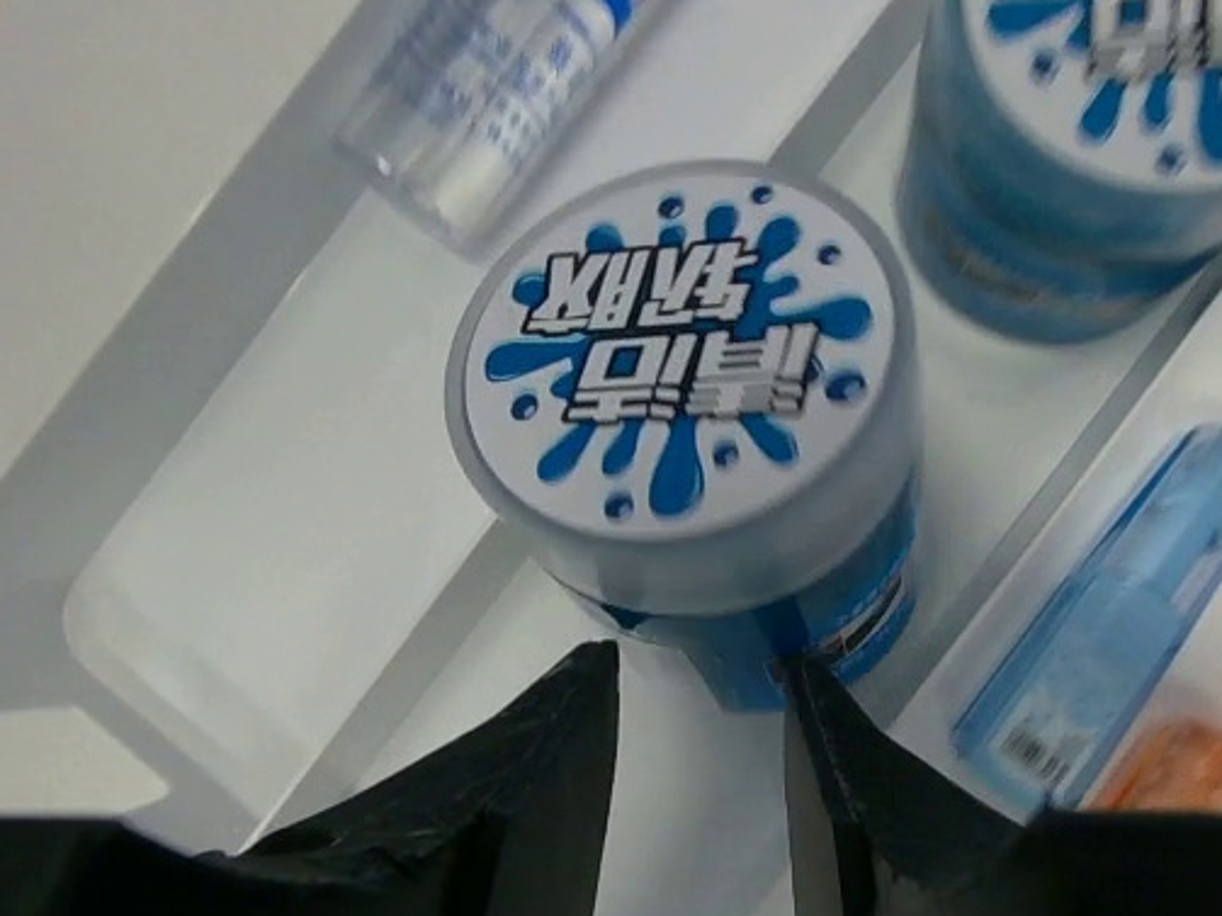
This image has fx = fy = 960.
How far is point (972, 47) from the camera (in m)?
0.131
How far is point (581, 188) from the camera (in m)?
0.204
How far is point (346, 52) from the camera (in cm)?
18.0
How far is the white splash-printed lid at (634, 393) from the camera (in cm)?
11.7
